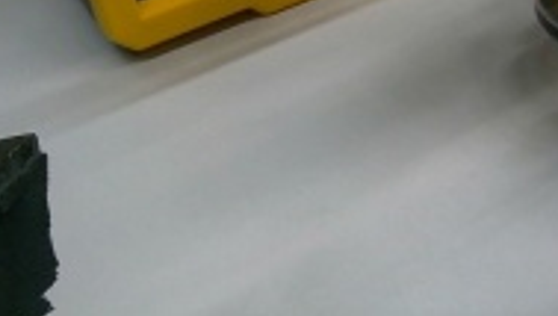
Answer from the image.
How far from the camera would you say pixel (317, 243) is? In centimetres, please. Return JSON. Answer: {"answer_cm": 21.4}
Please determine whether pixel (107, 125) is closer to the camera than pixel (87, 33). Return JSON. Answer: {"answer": true}
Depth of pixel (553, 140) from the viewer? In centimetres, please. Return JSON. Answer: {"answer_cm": 23.5}
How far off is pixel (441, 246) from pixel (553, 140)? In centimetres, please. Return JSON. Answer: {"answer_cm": 6.7}
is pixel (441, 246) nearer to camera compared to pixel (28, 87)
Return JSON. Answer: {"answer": true}
